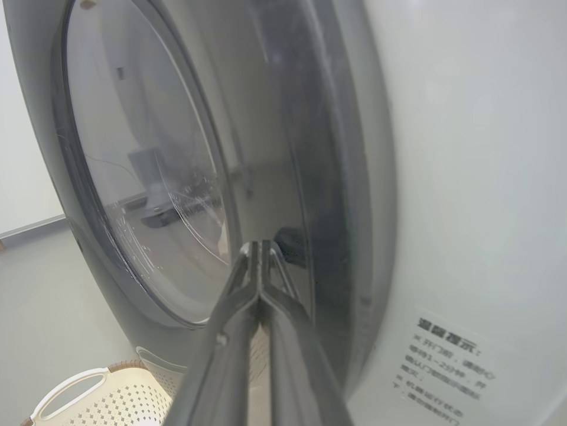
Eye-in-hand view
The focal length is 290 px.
**Question:** Measure the straight-line distance from the point at (x=33, y=273) to the point at (x=0, y=126). Report lengths in centimetres. No need to be exact.
**Answer:** 48

**Question:** So how far away from us is the point at (x=86, y=396) in this picture, in centimetres? No need to be exact.
**Answer:** 42

**Question:** How far are the point at (x=67, y=410) and the point at (x=99, y=393) from each other, in centimetres? No need to be exact.
**Answer:** 5

